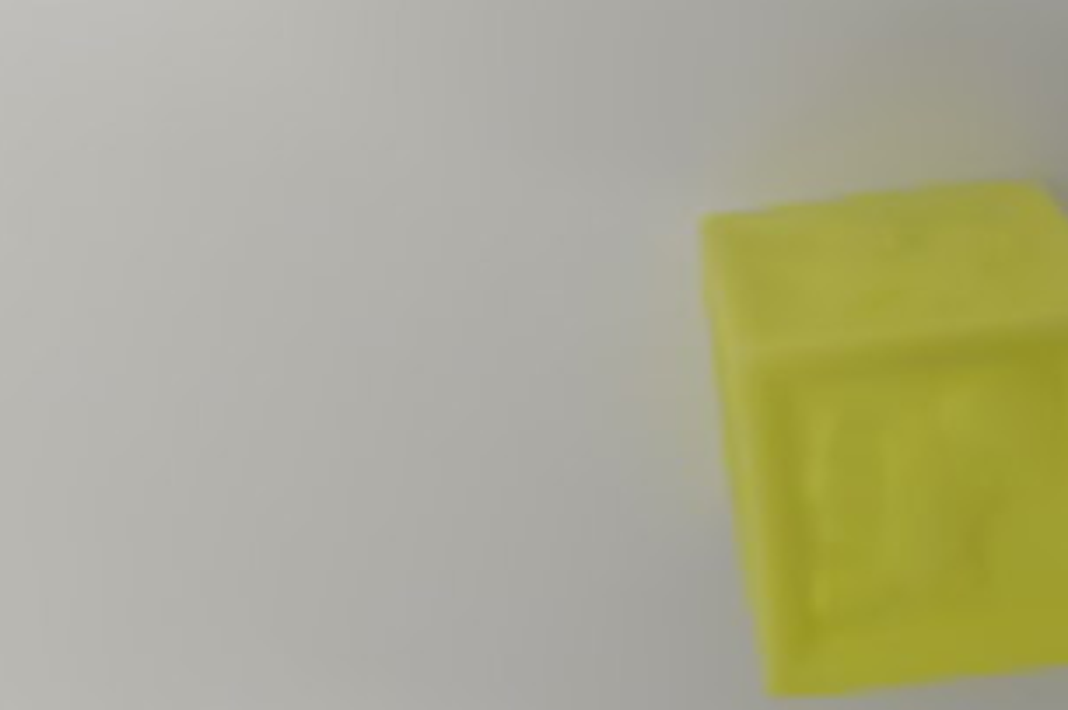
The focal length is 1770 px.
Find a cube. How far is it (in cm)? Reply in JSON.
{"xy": [926, 348], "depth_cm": 23.9}
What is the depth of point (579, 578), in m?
0.302
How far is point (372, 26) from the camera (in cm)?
27.4
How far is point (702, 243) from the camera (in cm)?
28.1
